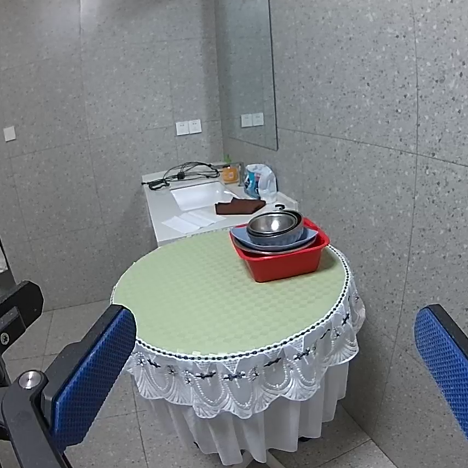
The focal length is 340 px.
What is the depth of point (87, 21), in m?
1.688
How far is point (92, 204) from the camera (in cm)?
204.3
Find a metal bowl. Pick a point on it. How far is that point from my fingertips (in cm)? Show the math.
Where the fingertips would meet: at (273, 303), depth ≈ 12.9 cm
Metal bowl: at (281, 226), depth ≈ 83.0 cm
Forward = object depth - fingertip depth = 83.0 - 12.9 = 70.1 cm
Right of the fingertips ≈ 2.5 cm
Down from the fingertips ≈ 0.1 cm
Distance = √(forward² + right² + down²) = √(70.1² + 2.5² + 0.1²) = 70.1 cm
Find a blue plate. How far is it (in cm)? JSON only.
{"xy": [239, 233], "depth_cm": 82.1}
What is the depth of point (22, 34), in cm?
151.1
